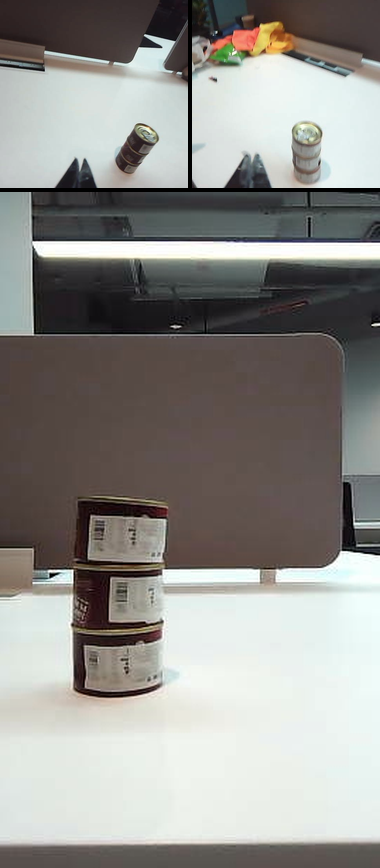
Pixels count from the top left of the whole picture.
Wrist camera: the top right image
| the cans at (306,152) lateral displacement (centimetres; count left as positive) | -6.2 |
| gripper advance to level with the cans at (306,152) (centimetres) | 19.5 |
